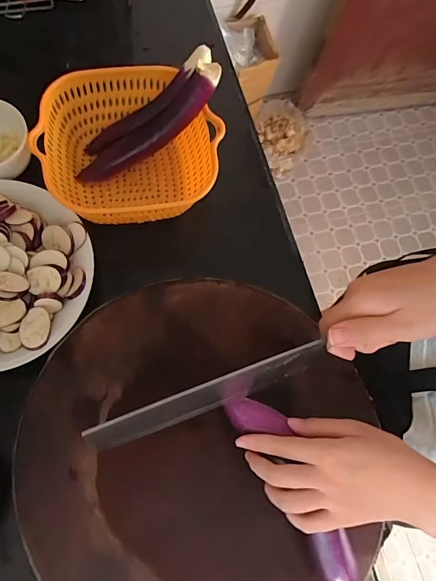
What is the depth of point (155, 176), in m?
0.417
